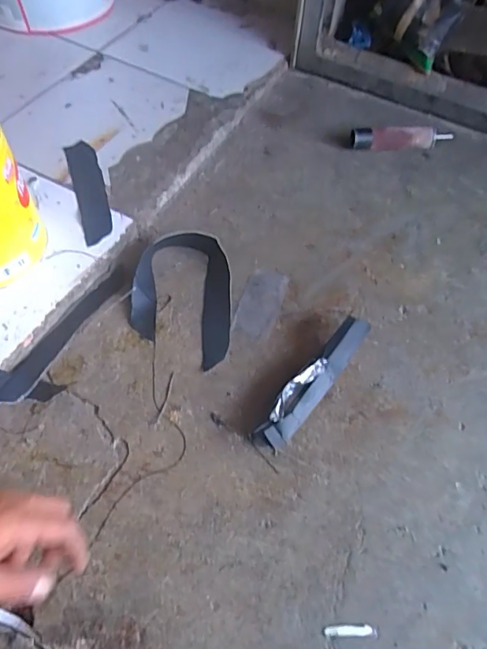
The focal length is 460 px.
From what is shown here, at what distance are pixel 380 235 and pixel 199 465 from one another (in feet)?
1.308

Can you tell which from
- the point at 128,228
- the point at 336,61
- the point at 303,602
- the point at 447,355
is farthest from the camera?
the point at 336,61

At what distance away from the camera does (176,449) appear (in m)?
0.480

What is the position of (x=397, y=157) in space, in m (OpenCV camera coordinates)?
(0.243, -0.263, 0.724)

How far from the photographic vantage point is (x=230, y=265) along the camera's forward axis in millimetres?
603

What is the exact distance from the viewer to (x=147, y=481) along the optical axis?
0.461 meters

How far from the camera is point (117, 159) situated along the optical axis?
0.683 m

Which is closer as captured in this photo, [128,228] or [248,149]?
[128,228]

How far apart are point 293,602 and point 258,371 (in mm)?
231

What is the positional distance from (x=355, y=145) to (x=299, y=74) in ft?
0.741

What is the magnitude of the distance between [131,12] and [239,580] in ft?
3.242

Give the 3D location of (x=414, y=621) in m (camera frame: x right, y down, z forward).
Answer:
(0.151, 0.263, 0.406)

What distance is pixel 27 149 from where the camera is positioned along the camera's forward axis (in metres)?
0.685

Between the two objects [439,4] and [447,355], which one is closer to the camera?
[447,355]

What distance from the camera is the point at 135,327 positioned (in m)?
0.558

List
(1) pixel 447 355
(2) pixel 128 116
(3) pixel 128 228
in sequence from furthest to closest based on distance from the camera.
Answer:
(2) pixel 128 116 → (3) pixel 128 228 → (1) pixel 447 355

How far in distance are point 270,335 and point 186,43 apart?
621 mm

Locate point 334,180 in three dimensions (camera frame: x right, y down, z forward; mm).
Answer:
(138, -218, 697)

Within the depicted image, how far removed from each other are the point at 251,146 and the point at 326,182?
141mm

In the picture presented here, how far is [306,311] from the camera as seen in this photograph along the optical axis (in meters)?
0.577

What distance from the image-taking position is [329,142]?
2.419 feet

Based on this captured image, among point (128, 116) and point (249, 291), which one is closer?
point (249, 291)

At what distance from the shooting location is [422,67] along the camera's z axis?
2.640ft
